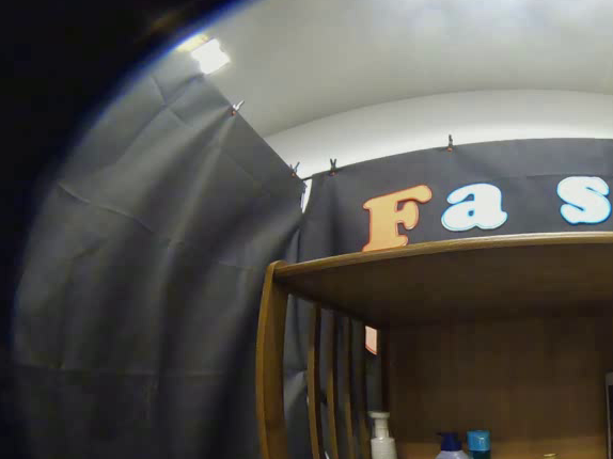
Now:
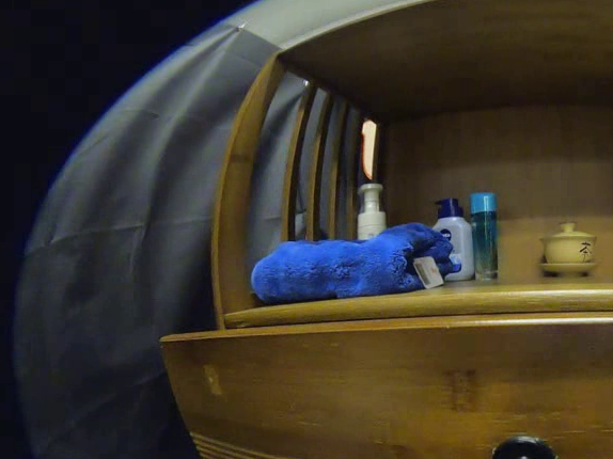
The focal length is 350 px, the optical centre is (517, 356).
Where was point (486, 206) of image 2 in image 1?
[482, 445]
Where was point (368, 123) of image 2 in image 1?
[370, 331]
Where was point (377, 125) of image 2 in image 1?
[377, 331]
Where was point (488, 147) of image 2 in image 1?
[480, 367]
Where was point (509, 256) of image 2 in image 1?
out of view
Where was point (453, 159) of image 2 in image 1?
[449, 377]
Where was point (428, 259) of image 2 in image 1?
out of view
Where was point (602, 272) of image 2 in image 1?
out of view
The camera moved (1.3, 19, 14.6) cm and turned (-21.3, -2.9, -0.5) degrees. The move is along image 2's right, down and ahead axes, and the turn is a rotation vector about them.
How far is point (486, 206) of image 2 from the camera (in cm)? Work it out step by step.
Same point in image 1: (482, 445)
Lens distortion: too large to triangulate
Estimated depth ~ 45.4 cm
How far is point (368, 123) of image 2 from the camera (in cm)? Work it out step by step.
Same point in image 1: (370, 331)
Lens distortion: too large to triangulate
Estimated depth ~ 44.6 cm
